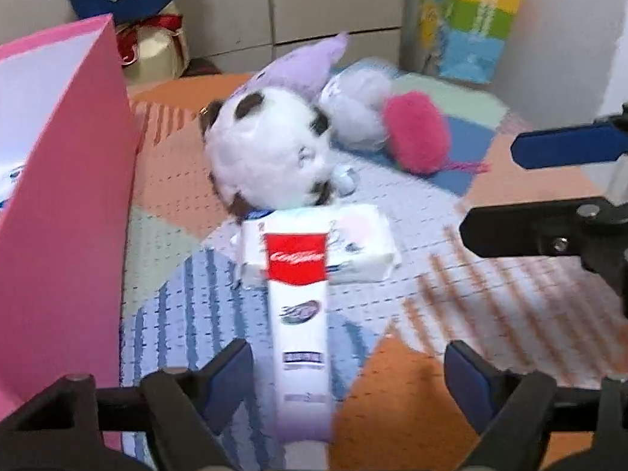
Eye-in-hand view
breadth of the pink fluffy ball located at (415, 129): 0.047 m
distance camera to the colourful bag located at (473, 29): 0.677 m
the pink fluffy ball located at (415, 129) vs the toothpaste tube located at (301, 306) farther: the pink fluffy ball
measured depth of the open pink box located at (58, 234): 0.150 m
